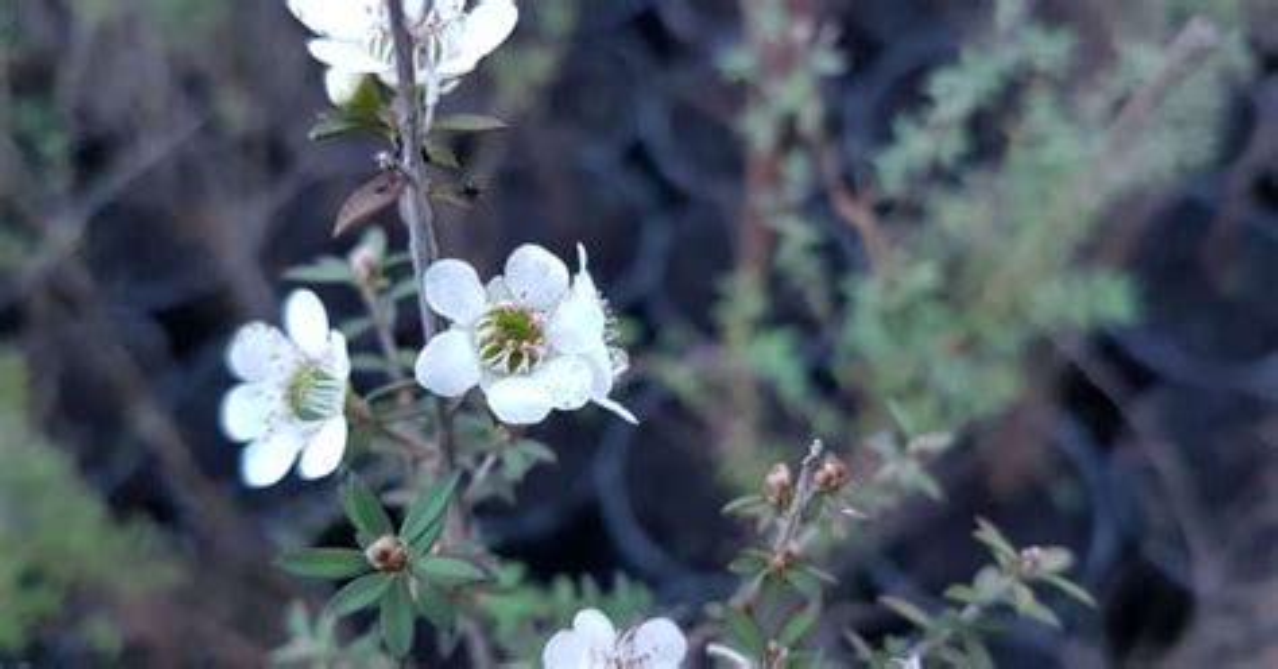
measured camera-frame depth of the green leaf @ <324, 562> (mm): 187
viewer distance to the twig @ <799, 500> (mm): 190
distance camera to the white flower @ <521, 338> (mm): 192
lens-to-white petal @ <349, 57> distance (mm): 187
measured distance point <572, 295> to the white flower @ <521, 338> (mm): 5
